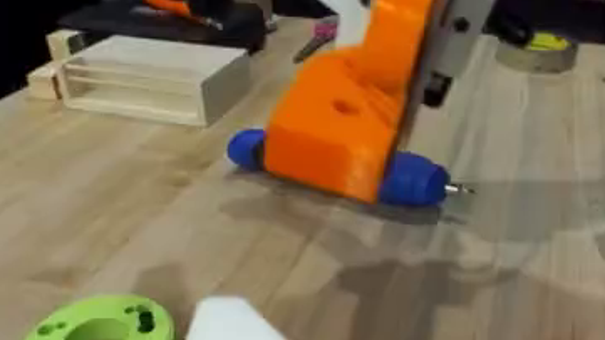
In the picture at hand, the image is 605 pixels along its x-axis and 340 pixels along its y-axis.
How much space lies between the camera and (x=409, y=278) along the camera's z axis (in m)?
0.434

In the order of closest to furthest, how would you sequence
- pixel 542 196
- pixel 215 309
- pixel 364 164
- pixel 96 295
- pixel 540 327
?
1. pixel 215 309
2. pixel 364 164
3. pixel 540 327
4. pixel 96 295
5. pixel 542 196

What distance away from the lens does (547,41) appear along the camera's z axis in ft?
2.658

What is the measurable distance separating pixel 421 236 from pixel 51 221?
1.002ft

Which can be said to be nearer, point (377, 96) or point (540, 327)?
point (377, 96)

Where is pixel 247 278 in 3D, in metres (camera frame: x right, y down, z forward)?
(-0.040, 0.079, 0.443)

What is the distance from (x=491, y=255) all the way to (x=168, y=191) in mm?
286

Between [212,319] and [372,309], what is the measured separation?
0.279 m

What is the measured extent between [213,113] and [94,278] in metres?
0.275

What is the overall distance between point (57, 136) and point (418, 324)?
1.477 feet

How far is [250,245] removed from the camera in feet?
1.570

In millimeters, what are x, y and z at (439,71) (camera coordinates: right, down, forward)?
(68, -49, 300)

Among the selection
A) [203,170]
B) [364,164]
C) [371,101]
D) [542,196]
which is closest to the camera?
[364,164]

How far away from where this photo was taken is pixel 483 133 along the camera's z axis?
0.639m

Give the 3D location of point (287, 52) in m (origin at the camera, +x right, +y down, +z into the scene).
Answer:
(-0.020, -0.165, 0.880)

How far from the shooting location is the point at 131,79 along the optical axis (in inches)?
27.63

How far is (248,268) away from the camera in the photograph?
0.453 metres

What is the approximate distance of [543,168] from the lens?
1.857 feet

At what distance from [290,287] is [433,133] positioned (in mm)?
285

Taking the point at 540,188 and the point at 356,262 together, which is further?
the point at 540,188

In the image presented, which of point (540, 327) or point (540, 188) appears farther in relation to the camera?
point (540, 188)

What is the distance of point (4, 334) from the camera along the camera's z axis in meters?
0.405

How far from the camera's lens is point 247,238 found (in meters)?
0.488
